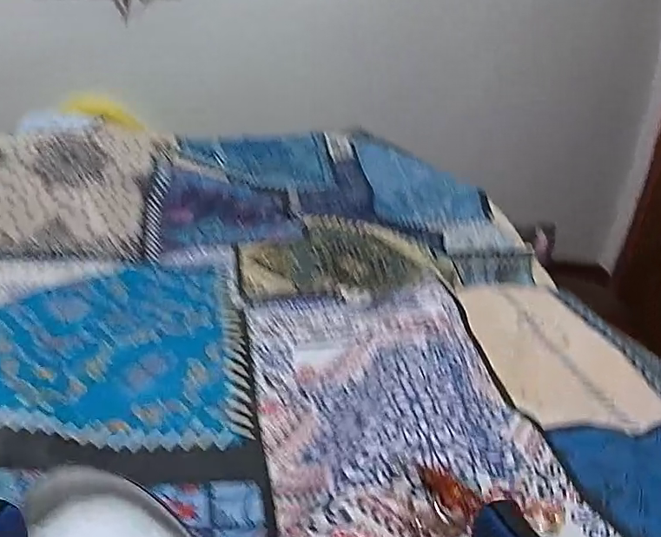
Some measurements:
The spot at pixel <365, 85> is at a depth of 1.59 meters.
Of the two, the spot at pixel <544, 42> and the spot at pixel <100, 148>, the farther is the spot at pixel <544, 42>.
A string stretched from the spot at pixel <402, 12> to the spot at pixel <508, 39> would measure 0.40 meters.
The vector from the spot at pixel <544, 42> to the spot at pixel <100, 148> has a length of 1.63 meters.
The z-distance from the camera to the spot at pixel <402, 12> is 1.50 meters.
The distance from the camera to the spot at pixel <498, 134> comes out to 1.81 meters.
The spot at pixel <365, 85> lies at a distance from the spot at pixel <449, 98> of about 0.30 meters.
